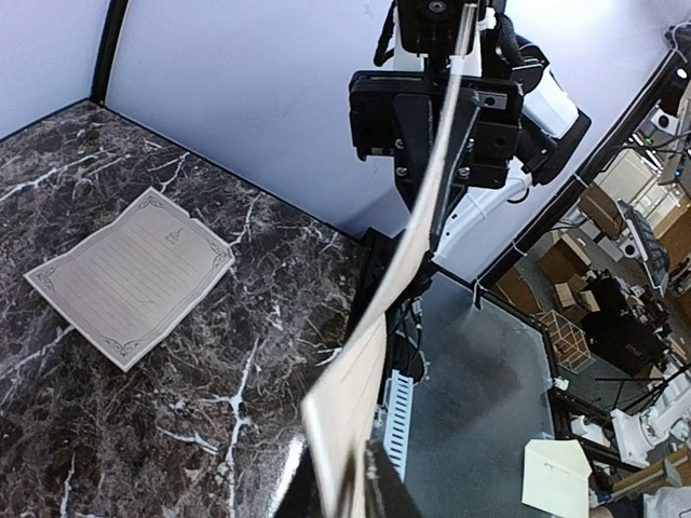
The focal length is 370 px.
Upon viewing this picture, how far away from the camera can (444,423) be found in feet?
1.708

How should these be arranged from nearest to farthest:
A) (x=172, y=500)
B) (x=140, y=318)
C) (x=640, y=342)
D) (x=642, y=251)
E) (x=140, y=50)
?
1. (x=172, y=500)
2. (x=140, y=318)
3. (x=642, y=251)
4. (x=140, y=50)
5. (x=640, y=342)

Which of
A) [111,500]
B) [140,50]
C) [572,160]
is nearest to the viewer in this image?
[111,500]

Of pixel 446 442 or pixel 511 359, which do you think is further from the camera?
pixel 511 359

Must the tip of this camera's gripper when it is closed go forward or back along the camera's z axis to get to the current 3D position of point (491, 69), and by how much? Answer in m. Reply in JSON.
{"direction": "forward", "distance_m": 0.157}

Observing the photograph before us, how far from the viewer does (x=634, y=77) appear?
472 mm

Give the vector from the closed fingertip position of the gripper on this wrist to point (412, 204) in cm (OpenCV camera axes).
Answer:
(3.8, -8.4, 10.2)

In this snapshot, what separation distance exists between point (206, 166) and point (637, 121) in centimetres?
84.9

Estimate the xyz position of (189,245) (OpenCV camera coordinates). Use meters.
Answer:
(-0.212, -0.022, 0.506)

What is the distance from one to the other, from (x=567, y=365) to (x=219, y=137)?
9.572ft

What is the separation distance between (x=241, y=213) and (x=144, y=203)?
178 mm

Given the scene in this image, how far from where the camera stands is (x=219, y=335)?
455 millimetres

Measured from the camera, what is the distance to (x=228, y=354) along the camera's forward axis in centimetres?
44.2

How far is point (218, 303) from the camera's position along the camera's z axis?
0.487 metres

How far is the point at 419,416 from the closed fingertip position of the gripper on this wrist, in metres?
0.468

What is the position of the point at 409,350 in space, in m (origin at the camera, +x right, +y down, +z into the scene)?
(0.121, 0.148, 0.594)

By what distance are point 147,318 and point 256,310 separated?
0.155 m

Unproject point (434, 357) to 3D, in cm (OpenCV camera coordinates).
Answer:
(16.9, 16.8, 61.1)

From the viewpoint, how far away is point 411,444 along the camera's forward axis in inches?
18.41

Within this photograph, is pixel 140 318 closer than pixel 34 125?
Yes

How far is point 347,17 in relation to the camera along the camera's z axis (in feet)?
1.808

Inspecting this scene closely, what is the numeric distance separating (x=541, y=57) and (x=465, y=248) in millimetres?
557

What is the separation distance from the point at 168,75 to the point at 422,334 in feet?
2.405

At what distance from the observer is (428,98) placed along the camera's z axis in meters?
0.175

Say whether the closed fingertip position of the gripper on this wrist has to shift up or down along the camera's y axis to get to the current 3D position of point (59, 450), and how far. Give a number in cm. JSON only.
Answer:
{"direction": "down", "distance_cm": 13.4}

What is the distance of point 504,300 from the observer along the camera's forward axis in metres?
0.876

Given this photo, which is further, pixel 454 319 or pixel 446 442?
pixel 454 319
